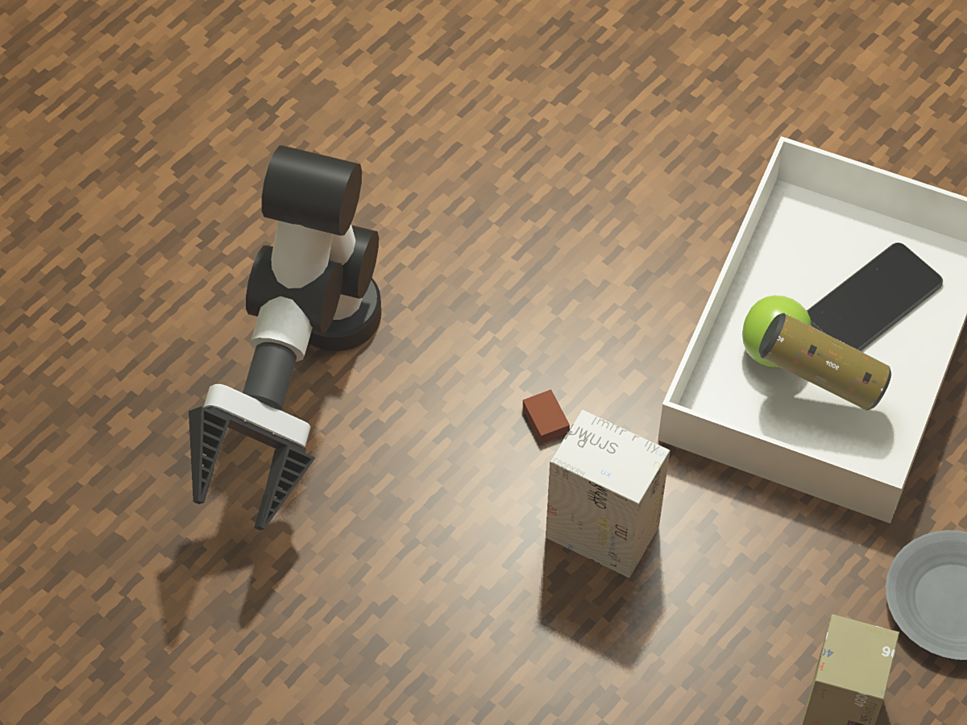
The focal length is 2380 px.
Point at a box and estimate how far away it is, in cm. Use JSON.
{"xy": [851, 673], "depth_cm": 226.2}
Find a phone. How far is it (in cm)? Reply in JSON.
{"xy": [875, 297], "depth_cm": 263.1}
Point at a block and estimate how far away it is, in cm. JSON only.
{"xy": [545, 416], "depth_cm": 254.1}
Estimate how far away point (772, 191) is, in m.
2.718
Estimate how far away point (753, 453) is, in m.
2.491
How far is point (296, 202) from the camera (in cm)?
233.7
